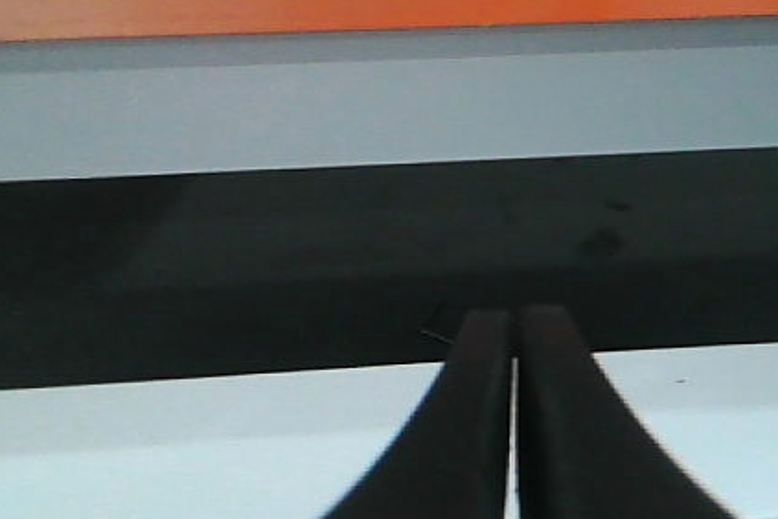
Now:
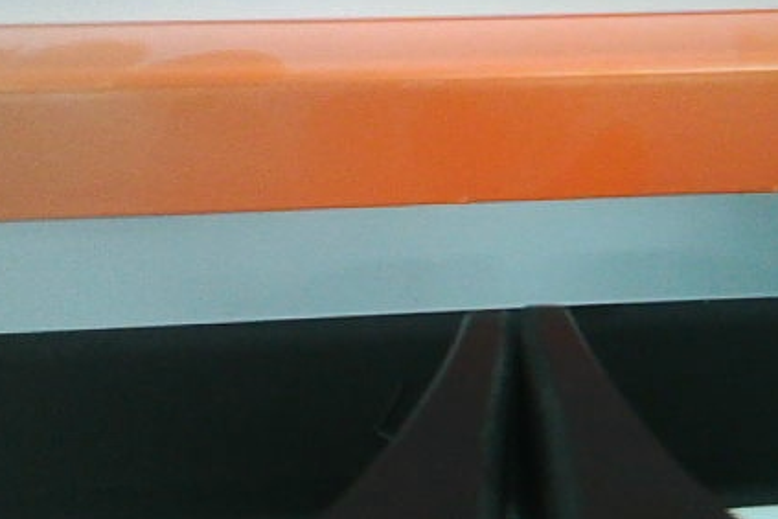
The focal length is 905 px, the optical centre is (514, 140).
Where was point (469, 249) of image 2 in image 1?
[497, 104]
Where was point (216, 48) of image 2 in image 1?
out of view
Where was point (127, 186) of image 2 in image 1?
[266, 14]
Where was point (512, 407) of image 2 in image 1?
on the gripper
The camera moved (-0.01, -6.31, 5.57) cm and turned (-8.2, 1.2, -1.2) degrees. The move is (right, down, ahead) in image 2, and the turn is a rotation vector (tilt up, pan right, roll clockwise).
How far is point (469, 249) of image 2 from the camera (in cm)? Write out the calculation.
In image 1: (497, 104)
Lens distortion: small
Without the rotation = (497, 104) rotated by (8.2, -1.2, 1.2) degrees = (480, -28)
Shift in y = -28 - 249 = -277 px
Pixels from centre = -28 - 140 = -168 px
Depth = (focal length · move down - pixels from centre · move ahead) / shift = (905 · (-6.31) - (-168) · 5.57) / (-277) = (-5710.55 - (-935.76)) / (-277) = -4774.79 / (-277) = 17.2 cm
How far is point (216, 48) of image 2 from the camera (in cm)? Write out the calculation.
In image 1: out of view, so can't triangulate
Estimated depth ≈ 14.0 cm
